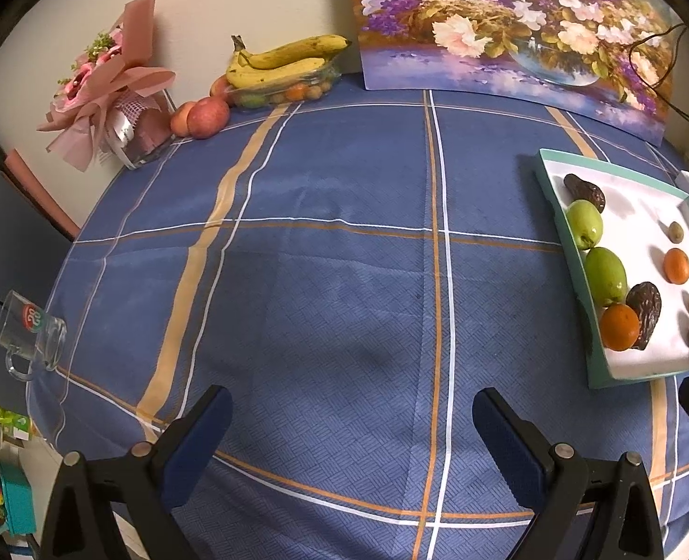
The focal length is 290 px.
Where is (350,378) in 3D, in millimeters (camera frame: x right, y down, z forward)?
(4, 64, 181)

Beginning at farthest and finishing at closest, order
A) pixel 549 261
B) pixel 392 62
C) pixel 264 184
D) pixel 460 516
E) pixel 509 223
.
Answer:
pixel 392 62
pixel 264 184
pixel 509 223
pixel 549 261
pixel 460 516

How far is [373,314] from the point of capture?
20.1 cm

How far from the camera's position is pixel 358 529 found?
0.419 feet

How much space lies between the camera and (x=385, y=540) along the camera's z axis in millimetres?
121

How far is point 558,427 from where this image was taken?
0.442 ft

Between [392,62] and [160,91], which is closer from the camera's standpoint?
[392,62]

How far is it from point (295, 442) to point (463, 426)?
108 mm

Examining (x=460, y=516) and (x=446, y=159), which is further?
(x=446, y=159)

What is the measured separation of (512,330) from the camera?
17.6 cm

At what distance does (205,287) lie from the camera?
24.1cm

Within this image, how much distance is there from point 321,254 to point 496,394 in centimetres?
17.6

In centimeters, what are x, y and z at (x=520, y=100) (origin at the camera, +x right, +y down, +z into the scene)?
(27.1, -28.7, 32.7)

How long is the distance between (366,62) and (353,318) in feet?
1.273

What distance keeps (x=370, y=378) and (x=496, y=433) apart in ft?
0.354

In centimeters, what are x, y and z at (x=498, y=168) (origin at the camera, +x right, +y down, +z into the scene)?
(15.6, -11.7, 25.2)

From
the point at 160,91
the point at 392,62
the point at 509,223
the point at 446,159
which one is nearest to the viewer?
the point at 509,223

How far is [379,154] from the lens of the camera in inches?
11.31

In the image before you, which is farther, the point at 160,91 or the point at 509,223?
the point at 160,91

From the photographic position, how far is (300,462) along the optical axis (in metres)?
0.157

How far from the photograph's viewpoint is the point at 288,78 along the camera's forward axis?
0.358 meters

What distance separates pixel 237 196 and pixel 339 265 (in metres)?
0.157

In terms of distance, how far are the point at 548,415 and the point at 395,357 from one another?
116 millimetres
